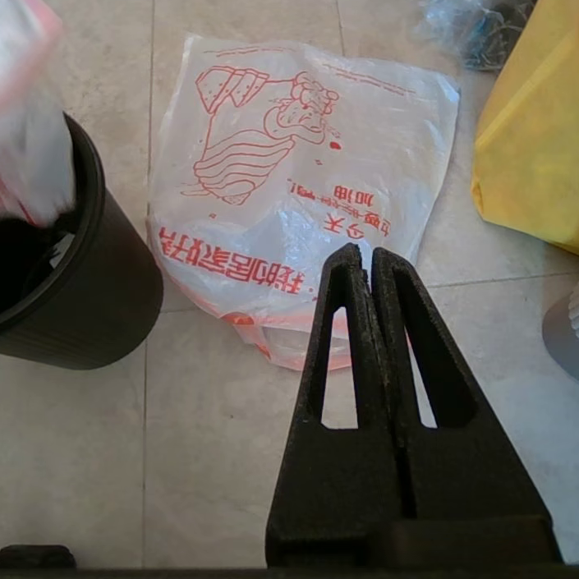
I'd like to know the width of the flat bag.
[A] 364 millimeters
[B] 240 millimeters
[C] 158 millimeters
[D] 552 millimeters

[A]

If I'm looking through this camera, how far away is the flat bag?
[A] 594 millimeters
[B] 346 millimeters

[A]

